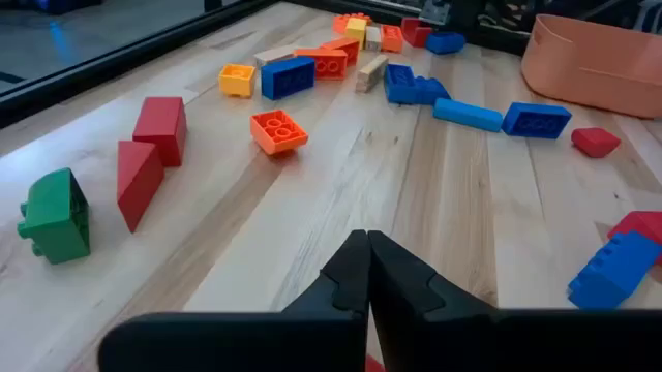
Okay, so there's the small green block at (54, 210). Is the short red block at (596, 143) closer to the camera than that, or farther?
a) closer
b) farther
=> b) farther
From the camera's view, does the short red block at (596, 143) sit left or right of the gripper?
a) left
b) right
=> b) right
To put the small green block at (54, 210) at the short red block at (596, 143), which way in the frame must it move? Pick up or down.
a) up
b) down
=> a) up
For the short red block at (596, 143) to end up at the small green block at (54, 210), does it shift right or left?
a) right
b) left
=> b) left
